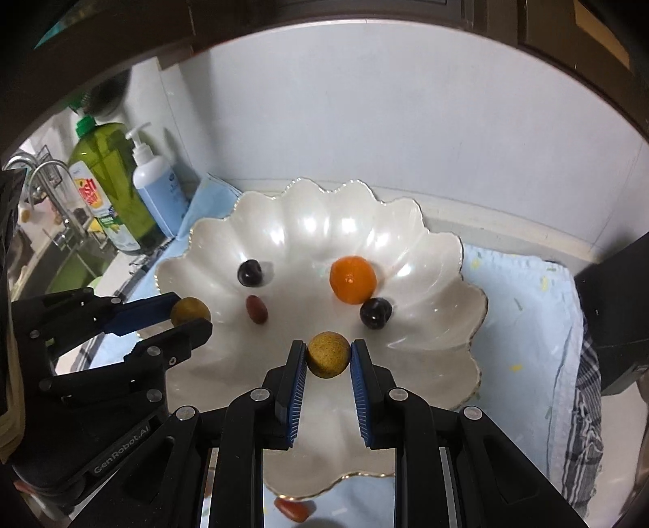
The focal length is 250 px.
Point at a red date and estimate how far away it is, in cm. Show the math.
Location: (256, 310)
Edge pixels: (248, 296), (264, 323)
Size in pixels = √((264 − 248)² + (323 − 296)²) = 31 px
Actual size ≈ 3.0 cm
Distance from the camera = focal length × actual size / size in pixels = 250 × 3.0 / 31 = 24.2 cm
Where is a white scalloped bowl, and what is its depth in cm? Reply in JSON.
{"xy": [325, 219], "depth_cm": 27.3}
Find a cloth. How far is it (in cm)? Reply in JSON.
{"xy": [527, 305], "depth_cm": 21.0}
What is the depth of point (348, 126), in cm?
21.8
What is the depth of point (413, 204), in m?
0.230
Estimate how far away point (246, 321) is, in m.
0.236
